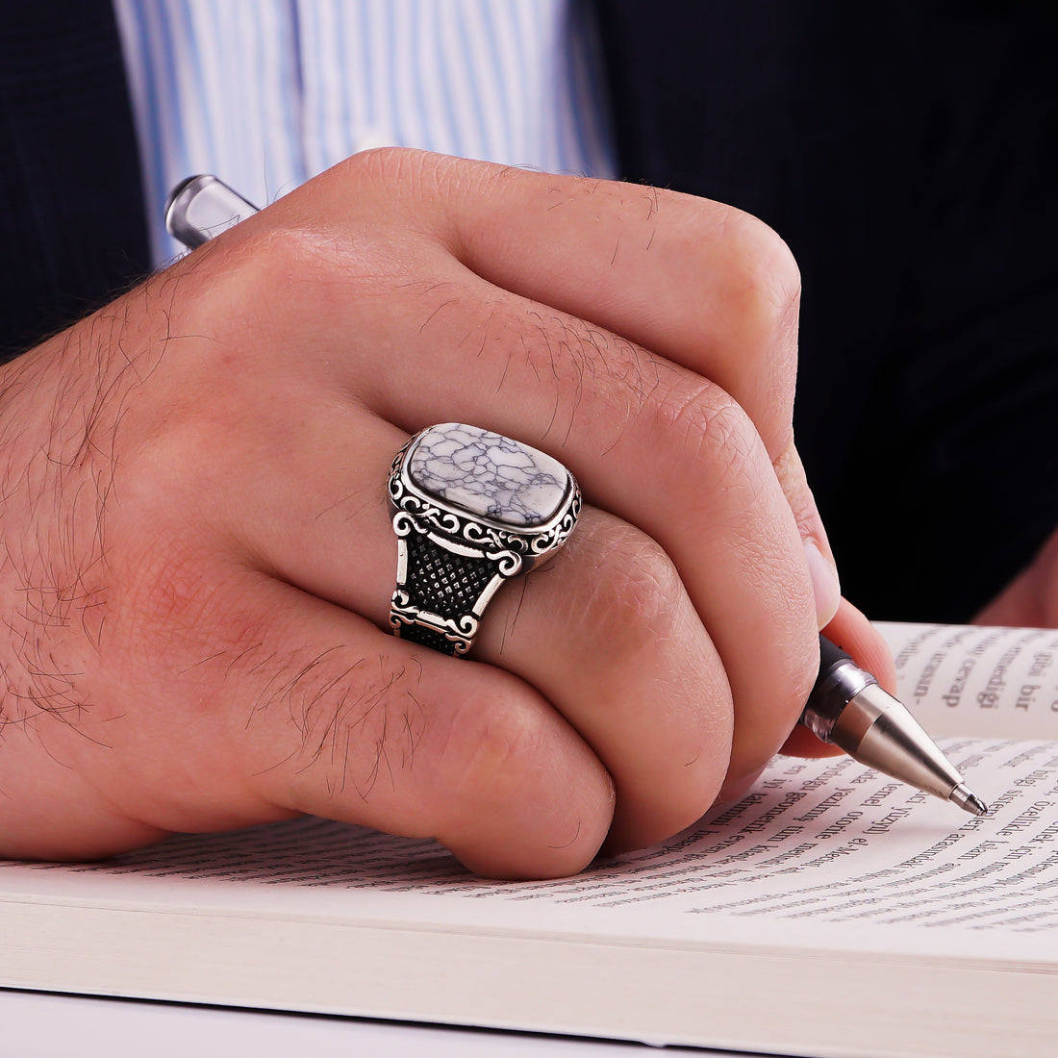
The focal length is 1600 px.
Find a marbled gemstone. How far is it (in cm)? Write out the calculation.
Location: (488, 475)
Edge pixels: (412, 450), (562, 498)
Size in pixels = sqrt((562 - 412)^2 + (498 - 450)^2) = 157 px
Actual size: about 1.8 cm
Depth = focal length * actual size / size in pixels = 1600 * 1.8 / 157 = 18.3 cm
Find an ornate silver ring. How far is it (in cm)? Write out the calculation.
Location: (469, 526)
Edge pixels: (413, 641), (512, 441)
Size in pixels = sqrt((512 - 413)^2 + (641 - 441)^2) = 223 px
Actual size: about 2.6 cm
Depth = focal length * actual size / size in pixels = 1600 * 2.6 / 223 = 18.7 cm
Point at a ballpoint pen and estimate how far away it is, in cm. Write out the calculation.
Location: (838, 683)
Edge pixels: (178, 188), (984, 810)
Size in pixels = sqrt((984 - 178)^2 + (810 - 188)^2) = 1018 px
Actual size: about 13.6 cm
Depth = focal length * actual size / size in pixels = 1600 * 13.6 / 1018 = 21.4 cm
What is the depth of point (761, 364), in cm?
20.3
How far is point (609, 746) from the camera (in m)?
0.194
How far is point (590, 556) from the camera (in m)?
0.191
